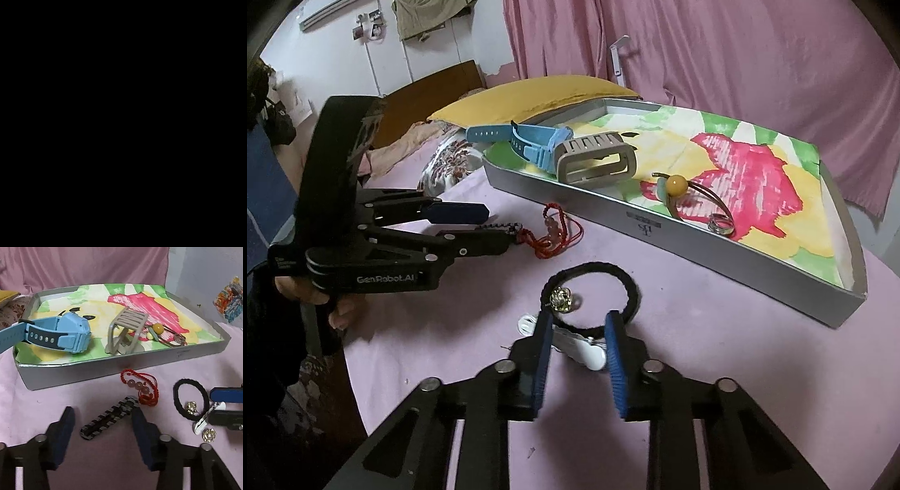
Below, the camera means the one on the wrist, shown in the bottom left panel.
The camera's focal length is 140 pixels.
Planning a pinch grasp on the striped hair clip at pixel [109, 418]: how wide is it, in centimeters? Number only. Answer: 1.4
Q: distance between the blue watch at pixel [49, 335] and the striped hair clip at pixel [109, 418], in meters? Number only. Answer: 0.095
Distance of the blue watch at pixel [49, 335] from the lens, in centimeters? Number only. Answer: 12.8
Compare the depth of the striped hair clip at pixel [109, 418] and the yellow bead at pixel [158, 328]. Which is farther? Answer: yellow bead
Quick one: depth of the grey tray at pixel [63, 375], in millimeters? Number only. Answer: 129
